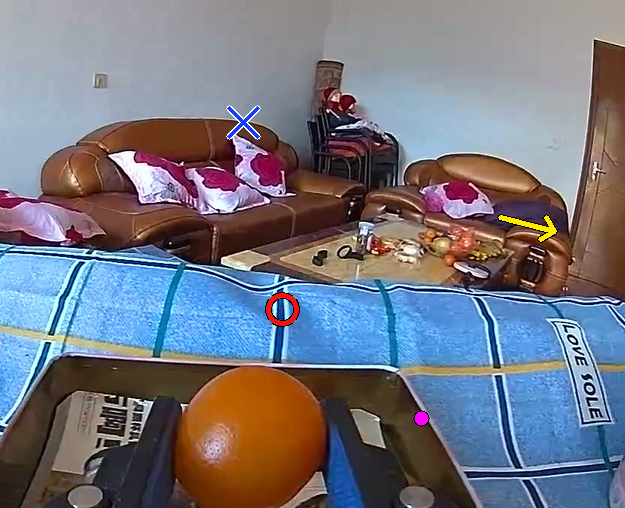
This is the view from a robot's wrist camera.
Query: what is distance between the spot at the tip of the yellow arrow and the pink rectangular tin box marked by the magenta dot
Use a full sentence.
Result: As the crow flies, the spot at the tip of the yellow arrow to the pink rectangular tin box marked by the magenta dot is 317.3 cm.
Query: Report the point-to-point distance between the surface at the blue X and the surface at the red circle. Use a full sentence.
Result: Going straight from the surface at the blue X to the surface at the red circle covers 323.1 cm.
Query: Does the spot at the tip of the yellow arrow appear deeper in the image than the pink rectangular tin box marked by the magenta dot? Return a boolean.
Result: true
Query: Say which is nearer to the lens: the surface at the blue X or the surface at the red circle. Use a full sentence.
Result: Comparing the surface at the blue X with the surface at the red circle, the nearer to the camera is the surface at the red circle.
